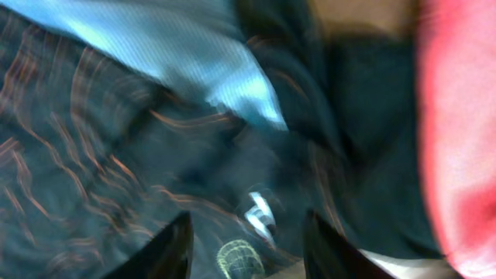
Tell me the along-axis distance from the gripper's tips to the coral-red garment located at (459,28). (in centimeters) 6.5
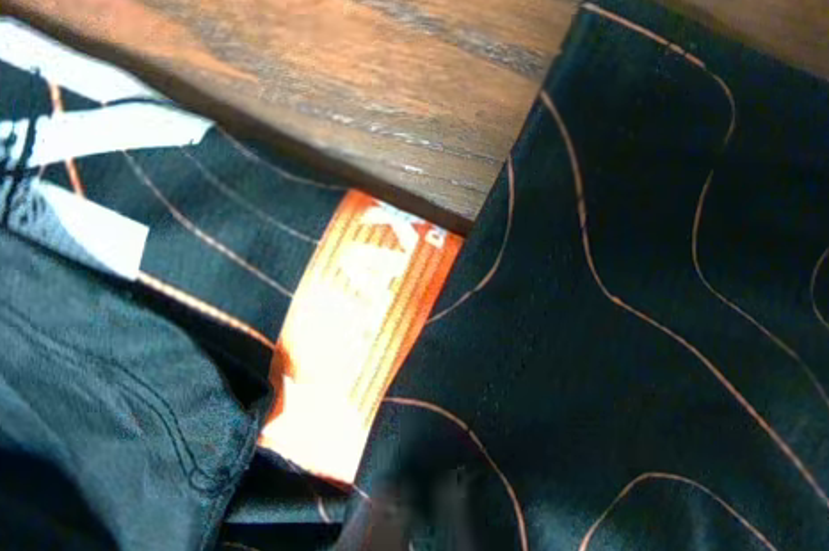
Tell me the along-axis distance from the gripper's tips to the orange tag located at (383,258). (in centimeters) 3.1
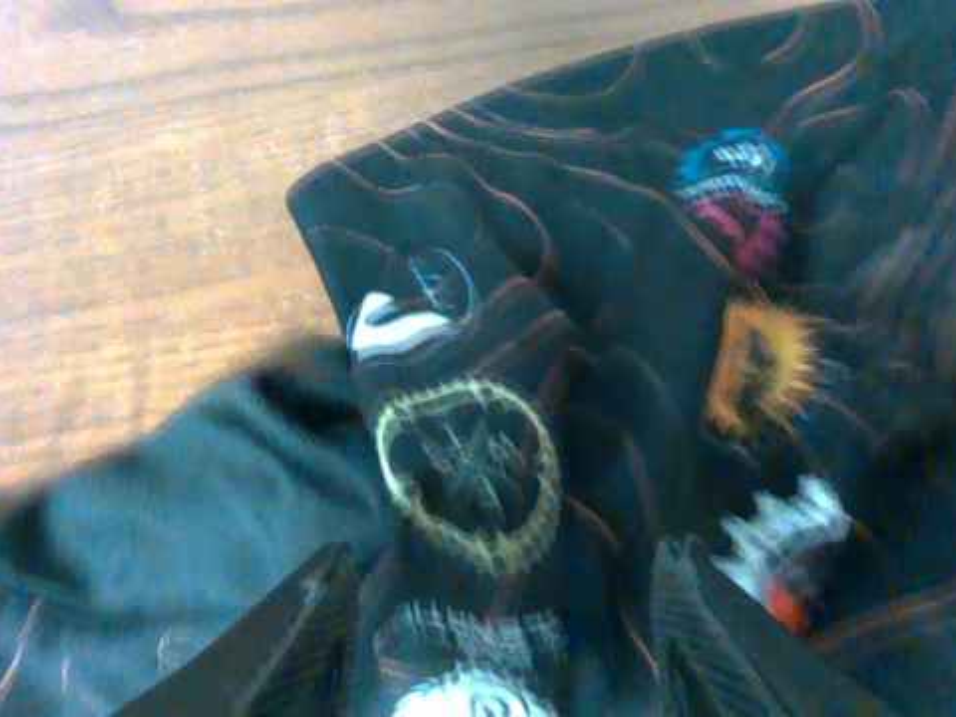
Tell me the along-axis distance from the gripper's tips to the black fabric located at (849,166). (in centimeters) 13.2
